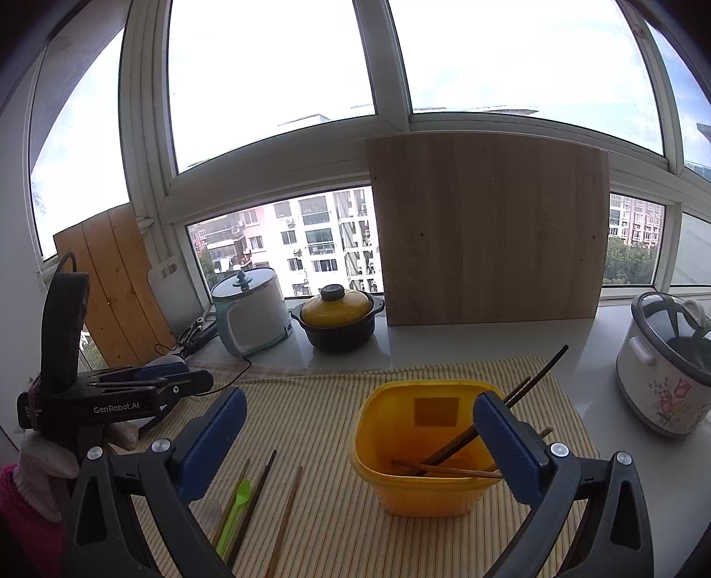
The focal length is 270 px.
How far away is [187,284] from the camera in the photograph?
2.373ft

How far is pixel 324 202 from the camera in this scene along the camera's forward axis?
2.051 feet

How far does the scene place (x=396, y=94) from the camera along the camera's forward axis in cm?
41.9

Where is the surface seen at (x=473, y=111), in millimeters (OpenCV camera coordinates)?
(256, -427, 443)

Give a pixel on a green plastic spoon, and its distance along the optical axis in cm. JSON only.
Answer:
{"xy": [236, 507], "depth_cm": 26.4}

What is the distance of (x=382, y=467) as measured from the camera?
0.904ft

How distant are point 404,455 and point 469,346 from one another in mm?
285

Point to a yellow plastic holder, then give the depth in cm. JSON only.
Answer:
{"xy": [422, 449], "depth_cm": 29.8}

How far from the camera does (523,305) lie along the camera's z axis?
53.8cm

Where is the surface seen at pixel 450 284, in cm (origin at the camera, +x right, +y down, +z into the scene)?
(20.0, -4.9, 55.7)

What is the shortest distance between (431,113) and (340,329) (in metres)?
0.492

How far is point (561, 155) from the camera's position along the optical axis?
14.75 inches

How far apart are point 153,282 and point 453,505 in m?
0.804

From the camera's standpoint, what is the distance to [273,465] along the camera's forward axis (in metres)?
0.328

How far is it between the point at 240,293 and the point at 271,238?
222 mm

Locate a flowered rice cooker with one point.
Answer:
[671,369]

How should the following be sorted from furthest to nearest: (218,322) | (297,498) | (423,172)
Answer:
(218,322) → (423,172) → (297,498)

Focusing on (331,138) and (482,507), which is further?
(331,138)

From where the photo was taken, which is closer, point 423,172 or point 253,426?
point 253,426

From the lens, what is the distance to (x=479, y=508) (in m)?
0.231
